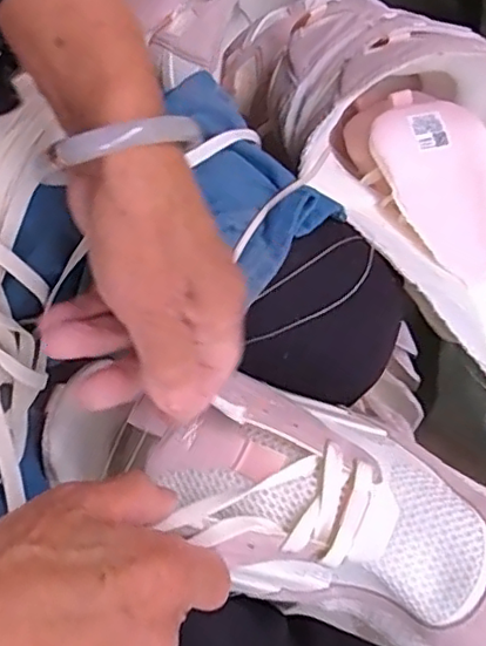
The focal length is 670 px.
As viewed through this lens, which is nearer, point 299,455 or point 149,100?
point 149,100

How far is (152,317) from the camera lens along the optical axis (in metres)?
0.247

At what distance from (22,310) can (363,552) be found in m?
0.204

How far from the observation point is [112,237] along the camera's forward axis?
9.36 inches

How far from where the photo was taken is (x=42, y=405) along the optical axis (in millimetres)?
358

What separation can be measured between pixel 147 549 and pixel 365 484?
107mm

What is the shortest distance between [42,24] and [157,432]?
20.1 centimetres

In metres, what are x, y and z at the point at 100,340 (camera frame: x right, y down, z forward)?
(-0.061, 0.005, 0.290)

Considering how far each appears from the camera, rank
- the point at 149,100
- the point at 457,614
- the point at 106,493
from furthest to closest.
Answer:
the point at 457,614 → the point at 106,493 → the point at 149,100

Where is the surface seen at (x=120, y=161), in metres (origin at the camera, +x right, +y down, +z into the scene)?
(-0.044, -0.059, 0.231)

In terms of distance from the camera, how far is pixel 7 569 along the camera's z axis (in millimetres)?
233

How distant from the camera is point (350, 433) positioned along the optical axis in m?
0.336

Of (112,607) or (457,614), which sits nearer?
(112,607)

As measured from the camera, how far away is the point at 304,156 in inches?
14.05

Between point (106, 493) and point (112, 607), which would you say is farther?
point (106, 493)

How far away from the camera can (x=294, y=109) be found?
393mm

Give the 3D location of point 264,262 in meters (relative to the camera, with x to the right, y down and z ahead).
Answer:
(0.010, -0.032, 0.329)

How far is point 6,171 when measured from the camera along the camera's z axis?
328 millimetres

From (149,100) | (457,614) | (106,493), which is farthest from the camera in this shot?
(457,614)

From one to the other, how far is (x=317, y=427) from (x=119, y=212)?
0.152m

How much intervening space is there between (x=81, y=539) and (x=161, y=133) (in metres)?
0.148

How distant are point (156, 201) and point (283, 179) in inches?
5.12

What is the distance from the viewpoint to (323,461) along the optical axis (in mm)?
316
